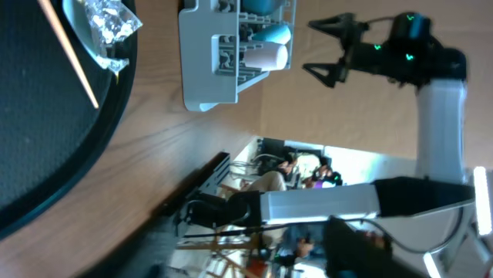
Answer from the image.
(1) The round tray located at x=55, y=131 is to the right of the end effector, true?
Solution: No
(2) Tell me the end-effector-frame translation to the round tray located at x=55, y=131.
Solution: Left by 18.8 cm; down by 2.8 cm; forward by 15.0 cm
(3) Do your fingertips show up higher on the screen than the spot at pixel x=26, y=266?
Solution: Yes
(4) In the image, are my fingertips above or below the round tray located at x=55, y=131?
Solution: Below
